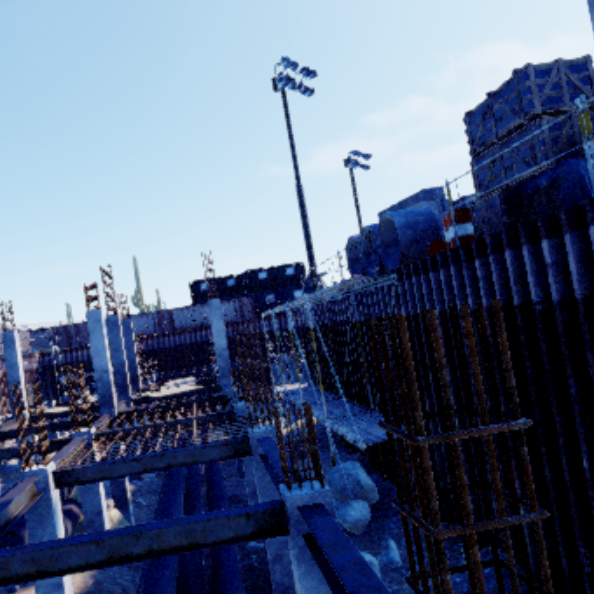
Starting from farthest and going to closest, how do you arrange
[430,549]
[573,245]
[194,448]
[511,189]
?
1. [194,448]
2. [511,189]
3. [573,245]
4. [430,549]

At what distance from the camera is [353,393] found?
20765mm

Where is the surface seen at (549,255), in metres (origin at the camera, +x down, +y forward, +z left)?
(-0.59, 8.73, -3.61)

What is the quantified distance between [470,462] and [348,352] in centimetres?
835

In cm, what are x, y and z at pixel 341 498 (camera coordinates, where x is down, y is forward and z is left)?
(594, 1664, -121)

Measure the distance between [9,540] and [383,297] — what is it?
533 inches

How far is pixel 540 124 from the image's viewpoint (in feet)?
32.9

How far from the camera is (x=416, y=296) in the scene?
44.8 ft

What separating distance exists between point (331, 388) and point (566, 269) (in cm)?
1638

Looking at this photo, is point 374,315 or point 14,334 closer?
point 374,315

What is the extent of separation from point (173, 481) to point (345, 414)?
19.3ft

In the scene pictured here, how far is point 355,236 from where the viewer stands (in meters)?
19.4

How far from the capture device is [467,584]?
1107cm

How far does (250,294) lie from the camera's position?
54.8 meters

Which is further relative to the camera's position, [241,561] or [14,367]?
[14,367]

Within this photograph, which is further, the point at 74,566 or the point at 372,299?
the point at 372,299

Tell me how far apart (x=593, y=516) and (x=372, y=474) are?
10632mm

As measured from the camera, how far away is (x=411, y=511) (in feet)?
9.17

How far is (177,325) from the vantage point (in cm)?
5315

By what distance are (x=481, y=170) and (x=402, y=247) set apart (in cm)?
403

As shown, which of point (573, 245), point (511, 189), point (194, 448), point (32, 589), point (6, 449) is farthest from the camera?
point (6, 449)

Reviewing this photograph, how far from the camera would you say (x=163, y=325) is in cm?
5090

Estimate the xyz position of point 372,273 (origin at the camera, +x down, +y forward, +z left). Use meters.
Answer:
(-0.75, 18.42, -2.31)
